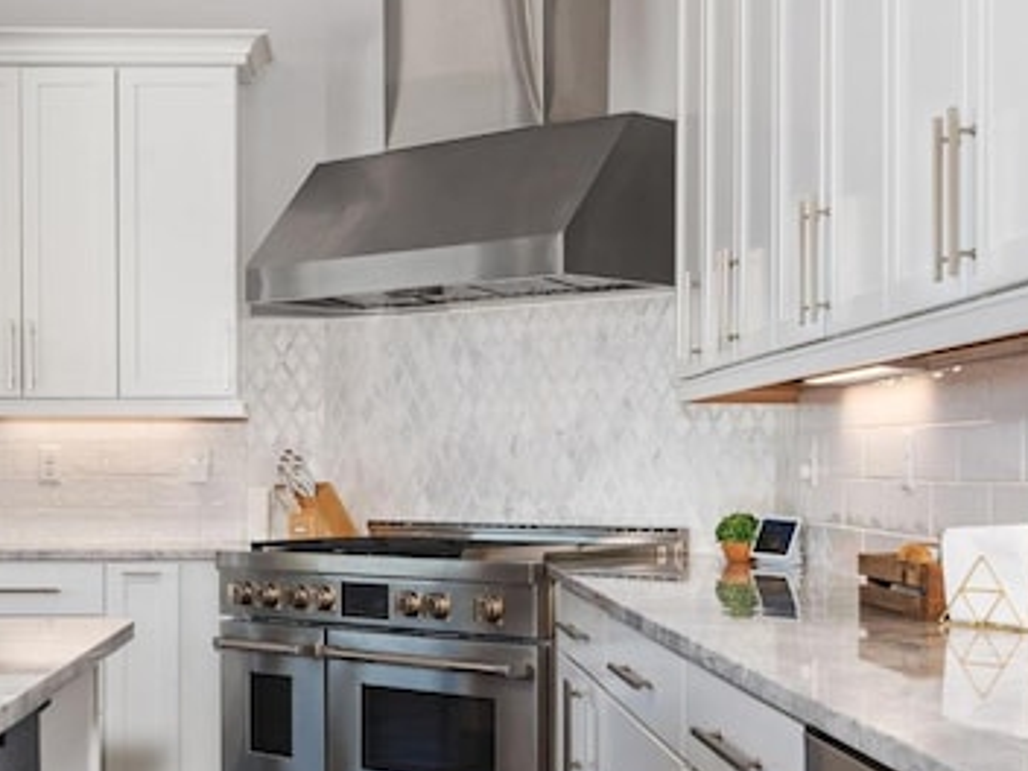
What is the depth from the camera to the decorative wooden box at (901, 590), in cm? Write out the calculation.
Edges: (859, 575), (943, 593)
True size across the line of sight ≈ 14.5 cm
Size in pixels = √((943 − 859)² + (593 − 575)²) = 86 px
Focal length ≈ 1550 px
Depth = focal length × true size ÷ size in pixels = 1550 × 14.5 ÷ 86 = 261.3 cm
